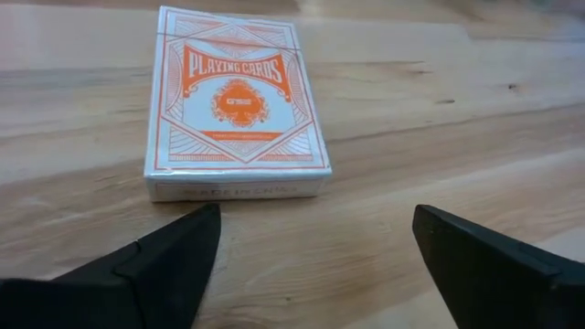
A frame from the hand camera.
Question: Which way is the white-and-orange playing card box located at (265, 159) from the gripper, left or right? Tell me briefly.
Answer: Left, that's it.

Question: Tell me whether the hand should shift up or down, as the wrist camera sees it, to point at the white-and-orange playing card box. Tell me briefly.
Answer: It's up.

